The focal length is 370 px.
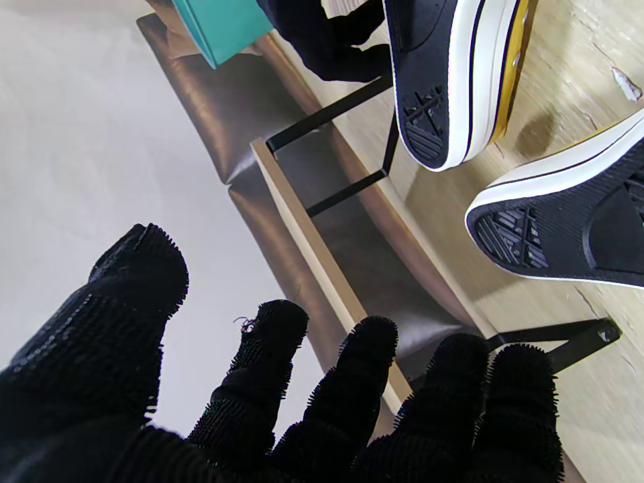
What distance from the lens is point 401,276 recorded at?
560 mm

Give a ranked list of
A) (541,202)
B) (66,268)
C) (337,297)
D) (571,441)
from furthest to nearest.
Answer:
(66,268) → (571,441) → (337,297) → (541,202)

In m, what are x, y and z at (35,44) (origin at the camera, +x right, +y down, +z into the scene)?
(-0.570, -0.392, 0.686)

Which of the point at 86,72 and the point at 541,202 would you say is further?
the point at 86,72

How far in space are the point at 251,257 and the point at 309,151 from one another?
21.1 cm

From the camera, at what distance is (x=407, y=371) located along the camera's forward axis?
508mm

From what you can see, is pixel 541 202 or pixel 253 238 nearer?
pixel 541 202

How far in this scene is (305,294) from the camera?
559 millimetres

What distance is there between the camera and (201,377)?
0.506 meters

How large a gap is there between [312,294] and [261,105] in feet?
1.202

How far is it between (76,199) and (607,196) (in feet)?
2.297

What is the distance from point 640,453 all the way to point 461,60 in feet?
1.133

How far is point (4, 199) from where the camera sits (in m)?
0.592

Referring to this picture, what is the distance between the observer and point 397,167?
494mm

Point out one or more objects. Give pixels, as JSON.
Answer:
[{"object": "small wooden table", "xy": [302, 248]}]

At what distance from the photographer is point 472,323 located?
50.5 cm

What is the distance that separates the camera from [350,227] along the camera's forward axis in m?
0.596

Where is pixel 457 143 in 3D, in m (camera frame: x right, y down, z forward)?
(0.083, -0.060, 0.238)
